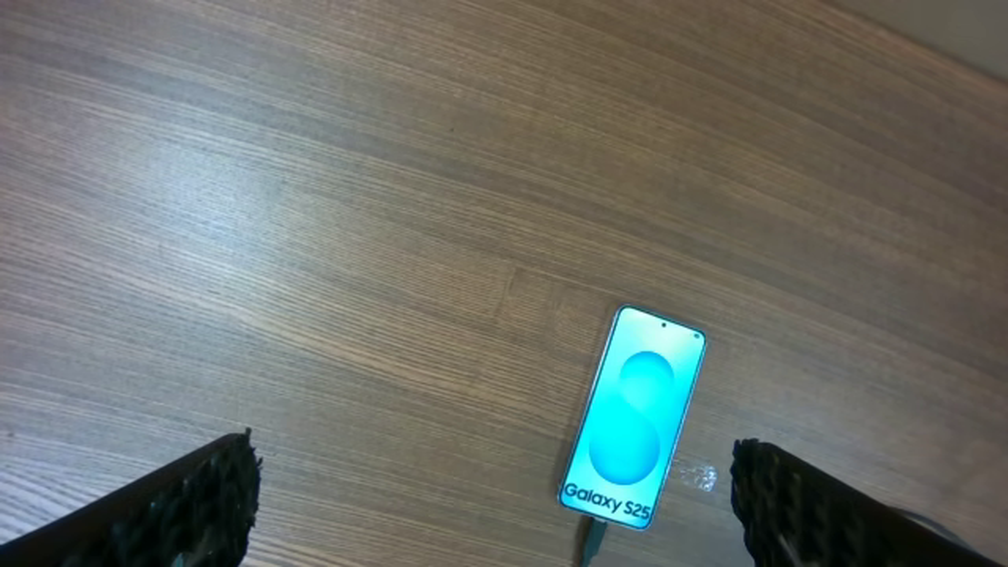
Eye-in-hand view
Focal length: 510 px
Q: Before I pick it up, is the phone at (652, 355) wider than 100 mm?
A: nope
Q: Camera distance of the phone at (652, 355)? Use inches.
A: 14 in
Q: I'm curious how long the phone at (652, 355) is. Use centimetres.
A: 15 cm
